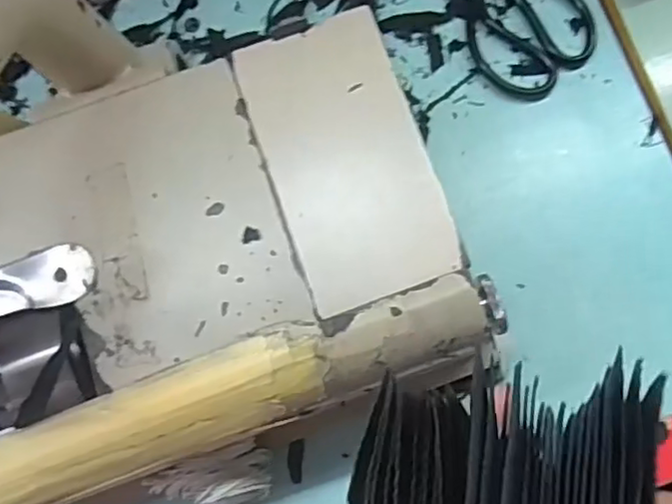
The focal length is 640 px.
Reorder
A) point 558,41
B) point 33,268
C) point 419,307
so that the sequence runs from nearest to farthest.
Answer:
point 419,307 < point 33,268 < point 558,41

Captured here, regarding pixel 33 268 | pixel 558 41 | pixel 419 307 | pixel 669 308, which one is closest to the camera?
pixel 419 307

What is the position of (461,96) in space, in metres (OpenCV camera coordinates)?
(0.106, -0.130, 0.530)

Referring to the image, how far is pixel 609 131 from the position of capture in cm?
50.8

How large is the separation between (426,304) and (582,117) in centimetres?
25.9

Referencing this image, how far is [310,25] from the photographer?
0.406 m

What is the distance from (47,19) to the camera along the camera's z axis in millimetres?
349

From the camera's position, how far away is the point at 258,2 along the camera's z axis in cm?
57.3

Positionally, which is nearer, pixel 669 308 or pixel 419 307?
pixel 419 307

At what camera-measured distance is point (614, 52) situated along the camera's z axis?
0.518 meters

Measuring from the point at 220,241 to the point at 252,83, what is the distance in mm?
100

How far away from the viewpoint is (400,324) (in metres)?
0.359

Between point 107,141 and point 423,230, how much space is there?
0.201 metres

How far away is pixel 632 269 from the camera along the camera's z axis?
0.485 meters

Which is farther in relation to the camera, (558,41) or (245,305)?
(558,41)

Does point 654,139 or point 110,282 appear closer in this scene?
point 110,282

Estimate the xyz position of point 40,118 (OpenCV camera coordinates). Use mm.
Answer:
(-183, -83, 423)

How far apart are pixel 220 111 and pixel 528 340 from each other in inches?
11.15

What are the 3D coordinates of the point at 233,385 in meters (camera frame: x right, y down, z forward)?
(-0.057, 0.076, 0.363)

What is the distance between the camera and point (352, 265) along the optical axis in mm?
368

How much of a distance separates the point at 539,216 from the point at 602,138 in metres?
0.084

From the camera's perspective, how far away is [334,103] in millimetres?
389

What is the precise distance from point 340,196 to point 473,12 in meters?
0.261
